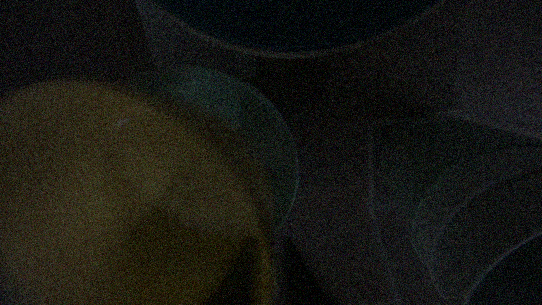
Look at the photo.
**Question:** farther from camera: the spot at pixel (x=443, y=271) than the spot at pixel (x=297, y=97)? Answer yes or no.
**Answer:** no

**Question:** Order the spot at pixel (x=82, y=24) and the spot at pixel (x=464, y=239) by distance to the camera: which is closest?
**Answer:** the spot at pixel (x=464, y=239)

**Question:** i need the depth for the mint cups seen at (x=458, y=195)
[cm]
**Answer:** 11.5 cm

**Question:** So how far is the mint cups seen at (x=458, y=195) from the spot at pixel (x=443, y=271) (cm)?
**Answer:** 3.3 cm

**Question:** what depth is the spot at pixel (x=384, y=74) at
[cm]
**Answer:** 19.1 cm

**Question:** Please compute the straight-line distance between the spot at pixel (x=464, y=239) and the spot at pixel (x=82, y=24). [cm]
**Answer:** 26.1 cm

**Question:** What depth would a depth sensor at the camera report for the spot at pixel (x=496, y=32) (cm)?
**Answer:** 17.6 cm

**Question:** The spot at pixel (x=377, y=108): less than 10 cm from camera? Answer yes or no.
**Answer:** no

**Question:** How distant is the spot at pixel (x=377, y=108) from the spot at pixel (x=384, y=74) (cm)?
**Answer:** 2.3 cm

